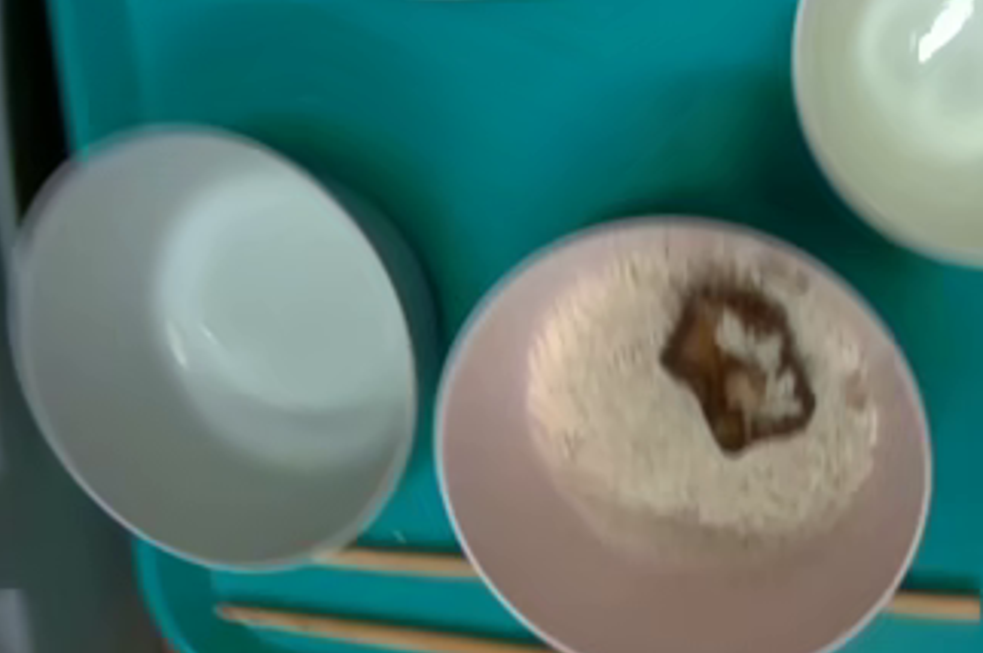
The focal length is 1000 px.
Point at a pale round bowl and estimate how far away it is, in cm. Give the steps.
Pixel: (218, 312)
Edge pixels: (126, 522), (301, 173)
Apparent size = √((301 - 126)² + (522 - 173)²) = 390 px
True size ≈ 11.2 cm
Depth = focal length · true size / apparent size = 1000 · 11.2 / 390 = 28.7 cm
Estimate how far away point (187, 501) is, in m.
0.29
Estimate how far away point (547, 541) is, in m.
0.27
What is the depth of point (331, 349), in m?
0.30
